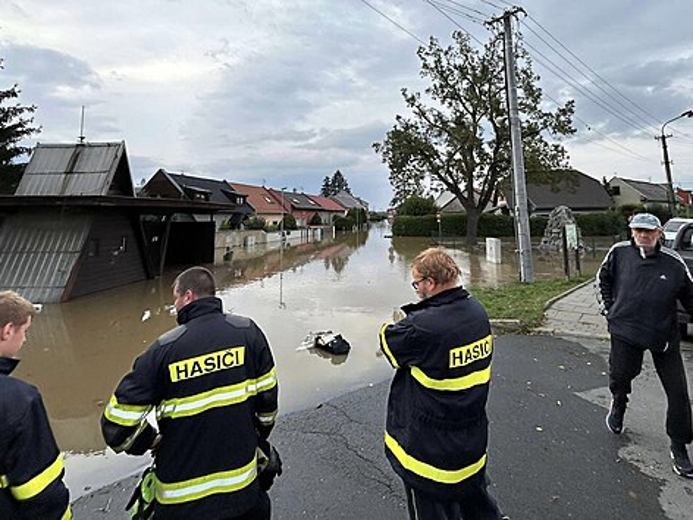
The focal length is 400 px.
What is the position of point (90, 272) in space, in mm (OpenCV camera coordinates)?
(-7663, 375, 12297)

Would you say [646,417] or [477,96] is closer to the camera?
[646,417]

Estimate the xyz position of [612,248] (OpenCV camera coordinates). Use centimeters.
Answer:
(220, -9, 326)

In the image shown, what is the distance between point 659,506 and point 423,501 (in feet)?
5.41

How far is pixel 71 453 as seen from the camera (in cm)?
374

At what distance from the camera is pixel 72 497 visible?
299cm

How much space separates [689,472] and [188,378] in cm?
320

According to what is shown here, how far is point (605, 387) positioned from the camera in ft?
13.5

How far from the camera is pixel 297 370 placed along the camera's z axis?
5473 millimetres

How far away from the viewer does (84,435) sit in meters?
4.05

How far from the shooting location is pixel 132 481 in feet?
9.56

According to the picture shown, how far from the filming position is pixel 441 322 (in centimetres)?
177

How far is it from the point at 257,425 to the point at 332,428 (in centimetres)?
178

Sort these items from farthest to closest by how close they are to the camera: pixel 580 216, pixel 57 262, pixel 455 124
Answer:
pixel 580 216 → pixel 455 124 → pixel 57 262

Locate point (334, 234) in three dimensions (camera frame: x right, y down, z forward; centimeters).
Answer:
(-142, -307, 4818)

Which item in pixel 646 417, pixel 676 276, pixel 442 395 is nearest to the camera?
pixel 442 395

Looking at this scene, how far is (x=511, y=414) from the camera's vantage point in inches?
141

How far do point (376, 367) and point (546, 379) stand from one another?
2095 mm

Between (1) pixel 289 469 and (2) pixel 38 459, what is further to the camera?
(1) pixel 289 469

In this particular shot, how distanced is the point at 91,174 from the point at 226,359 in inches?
585

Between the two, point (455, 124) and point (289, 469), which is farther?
point (455, 124)

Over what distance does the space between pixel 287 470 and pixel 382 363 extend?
2859mm

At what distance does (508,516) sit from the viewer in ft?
7.56
